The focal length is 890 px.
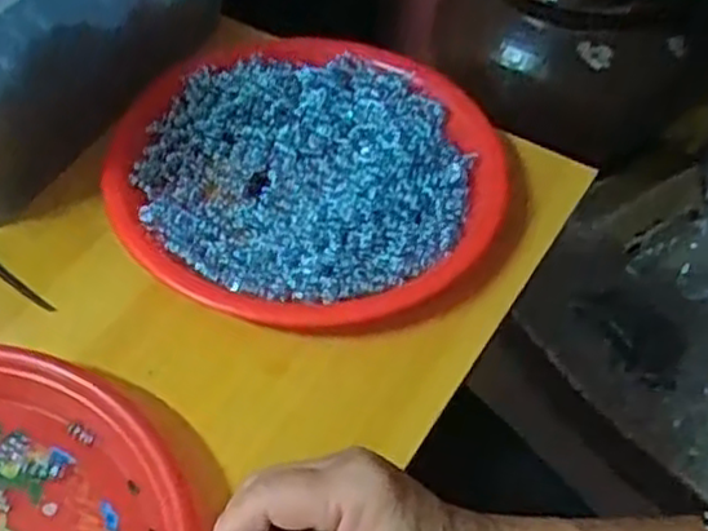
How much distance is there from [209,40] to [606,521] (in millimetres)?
415

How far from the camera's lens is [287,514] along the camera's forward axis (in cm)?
34.2

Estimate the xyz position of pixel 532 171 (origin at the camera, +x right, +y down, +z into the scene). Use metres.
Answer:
(0.110, -0.058, 0.564)

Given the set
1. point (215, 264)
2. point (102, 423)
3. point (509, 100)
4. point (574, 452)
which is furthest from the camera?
point (509, 100)

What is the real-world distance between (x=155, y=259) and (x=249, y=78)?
0.482 ft

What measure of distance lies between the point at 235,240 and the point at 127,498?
0.157m

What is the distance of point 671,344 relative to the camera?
1051mm

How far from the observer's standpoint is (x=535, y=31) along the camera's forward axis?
41.96 inches

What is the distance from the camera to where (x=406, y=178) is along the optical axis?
1.698ft

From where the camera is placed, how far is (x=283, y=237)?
19.28 inches

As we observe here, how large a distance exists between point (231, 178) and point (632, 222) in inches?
35.97

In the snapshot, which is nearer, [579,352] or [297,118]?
[297,118]

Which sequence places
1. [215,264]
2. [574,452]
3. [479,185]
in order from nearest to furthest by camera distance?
[215,264], [479,185], [574,452]

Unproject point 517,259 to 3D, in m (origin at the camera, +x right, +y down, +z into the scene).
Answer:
(0.090, -0.003, 0.506)

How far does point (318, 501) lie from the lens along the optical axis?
0.342 m

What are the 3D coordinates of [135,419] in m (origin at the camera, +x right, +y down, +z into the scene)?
(-0.102, 0.072, 0.405)

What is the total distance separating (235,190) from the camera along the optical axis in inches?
20.68

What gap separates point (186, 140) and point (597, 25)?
643mm

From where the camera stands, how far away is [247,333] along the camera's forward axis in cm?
45.0

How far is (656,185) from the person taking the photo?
130.3cm

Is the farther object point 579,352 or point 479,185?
point 579,352

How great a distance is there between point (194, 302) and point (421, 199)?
0.480 feet

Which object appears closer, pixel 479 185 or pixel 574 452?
pixel 479 185
